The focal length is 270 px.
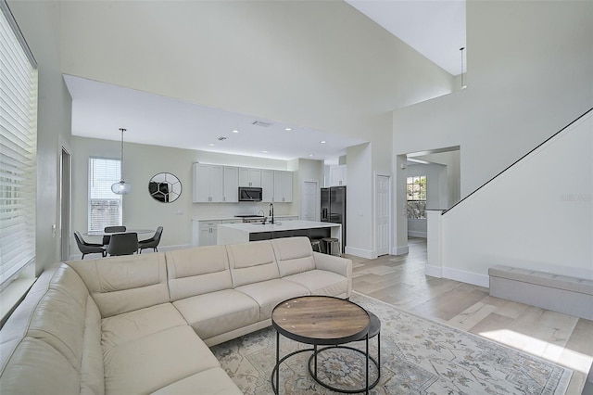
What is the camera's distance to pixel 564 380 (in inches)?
82.4

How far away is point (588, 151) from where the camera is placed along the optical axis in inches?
136

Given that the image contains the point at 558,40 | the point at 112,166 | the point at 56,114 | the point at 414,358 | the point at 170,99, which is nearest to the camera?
the point at 414,358

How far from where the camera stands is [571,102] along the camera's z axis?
4.62m

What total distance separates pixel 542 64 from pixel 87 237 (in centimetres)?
933

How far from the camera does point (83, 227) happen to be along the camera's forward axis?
6137mm

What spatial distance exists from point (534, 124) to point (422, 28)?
3.68 m

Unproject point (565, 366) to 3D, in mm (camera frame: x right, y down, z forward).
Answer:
(2283, 1434, 2275)

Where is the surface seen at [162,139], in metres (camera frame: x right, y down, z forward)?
(-3.15, -1.36, 6.32)

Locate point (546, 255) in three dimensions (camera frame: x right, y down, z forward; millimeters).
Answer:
(3510, 814, 3771)

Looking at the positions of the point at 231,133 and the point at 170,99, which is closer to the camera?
the point at 170,99

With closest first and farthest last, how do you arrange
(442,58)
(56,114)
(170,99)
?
(56,114) < (170,99) < (442,58)

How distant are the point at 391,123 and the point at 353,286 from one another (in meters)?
4.52

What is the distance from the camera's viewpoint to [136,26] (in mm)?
3488

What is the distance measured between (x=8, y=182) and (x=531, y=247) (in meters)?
5.76

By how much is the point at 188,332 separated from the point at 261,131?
4206 mm

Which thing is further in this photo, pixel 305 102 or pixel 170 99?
pixel 305 102

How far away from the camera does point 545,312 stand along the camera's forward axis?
10.9ft

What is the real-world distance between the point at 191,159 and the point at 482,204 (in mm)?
6919

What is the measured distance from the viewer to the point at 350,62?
6051 mm

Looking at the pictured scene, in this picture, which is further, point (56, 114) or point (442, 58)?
point (442, 58)

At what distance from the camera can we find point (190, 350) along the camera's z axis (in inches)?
66.6

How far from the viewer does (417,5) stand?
598 centimetres
